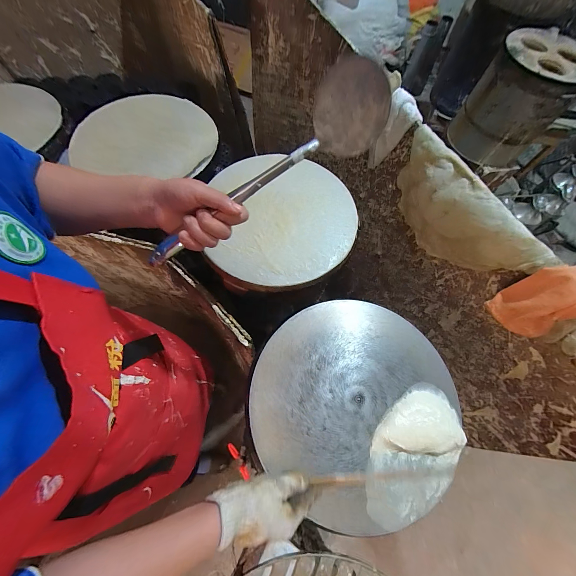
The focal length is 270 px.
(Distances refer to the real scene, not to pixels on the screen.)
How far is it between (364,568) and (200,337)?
4.006ft

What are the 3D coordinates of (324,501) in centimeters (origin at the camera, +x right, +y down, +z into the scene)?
(5.8, 34.1, 42.9)

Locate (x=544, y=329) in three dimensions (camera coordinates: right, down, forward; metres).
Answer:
(0.475, 0.077, 0.498)

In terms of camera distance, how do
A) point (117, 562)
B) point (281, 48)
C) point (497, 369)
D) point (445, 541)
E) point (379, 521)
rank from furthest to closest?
1. point (445, 541)
2. point (281, 48)
3. point (497, 369)
4. point (379, 521)
5. point (117, 562)

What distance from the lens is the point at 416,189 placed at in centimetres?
63.3

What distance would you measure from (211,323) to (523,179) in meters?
2.45

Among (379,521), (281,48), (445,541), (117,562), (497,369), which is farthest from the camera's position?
(445,541)

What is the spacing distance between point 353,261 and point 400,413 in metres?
0.67

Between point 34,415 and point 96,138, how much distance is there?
0.83 metres

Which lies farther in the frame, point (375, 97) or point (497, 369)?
point (497, 369)

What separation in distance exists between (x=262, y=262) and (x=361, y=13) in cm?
237.0

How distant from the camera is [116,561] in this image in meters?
0.28

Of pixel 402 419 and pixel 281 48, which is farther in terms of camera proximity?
pixel 281 48

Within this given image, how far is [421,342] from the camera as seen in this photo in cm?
55.5

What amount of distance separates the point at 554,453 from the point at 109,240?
116.5cm

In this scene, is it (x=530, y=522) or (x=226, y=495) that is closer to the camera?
(x=226, y=495)

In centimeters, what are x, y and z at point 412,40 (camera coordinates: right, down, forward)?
(96.1, -190.2, 206.9)

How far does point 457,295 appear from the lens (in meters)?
0.67

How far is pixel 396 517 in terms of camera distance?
16.88 inches

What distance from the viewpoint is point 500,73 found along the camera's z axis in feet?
3.74

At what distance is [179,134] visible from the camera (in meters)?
0.78

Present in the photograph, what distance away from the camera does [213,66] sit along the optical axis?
103.7 centimetres

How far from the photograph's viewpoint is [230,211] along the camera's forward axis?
0.31 metres
